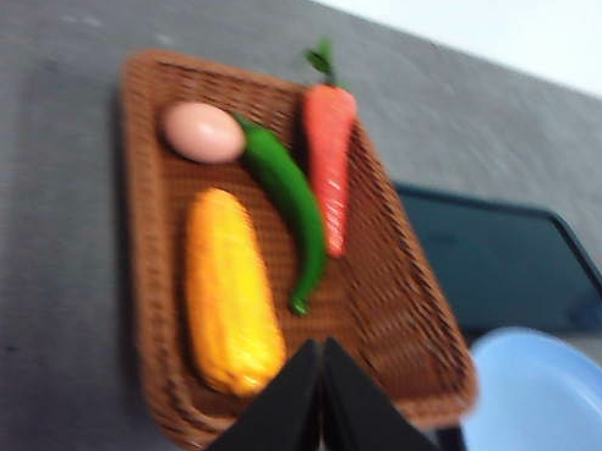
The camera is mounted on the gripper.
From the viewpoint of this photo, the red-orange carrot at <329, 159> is 0.432 metres away.
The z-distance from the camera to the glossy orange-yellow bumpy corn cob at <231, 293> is 0.307 metres.
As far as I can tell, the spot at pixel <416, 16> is 0.821 metres from the camera.
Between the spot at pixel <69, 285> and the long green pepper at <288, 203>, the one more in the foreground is the spot at pixel <69, 285>.
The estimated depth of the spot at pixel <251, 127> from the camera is 0.436 metres.
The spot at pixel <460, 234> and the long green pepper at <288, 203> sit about 0.208 metres from each other.
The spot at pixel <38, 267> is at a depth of 0.332 metres.
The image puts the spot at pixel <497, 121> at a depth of 0.764 metres.
